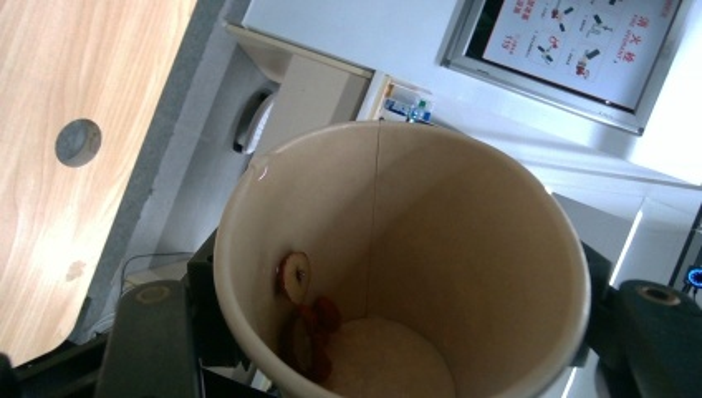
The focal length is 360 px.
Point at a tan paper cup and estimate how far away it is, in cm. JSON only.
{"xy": [432, 232], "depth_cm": 12.0}
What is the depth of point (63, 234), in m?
0.372
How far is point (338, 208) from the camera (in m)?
0.116
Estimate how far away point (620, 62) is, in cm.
131.4
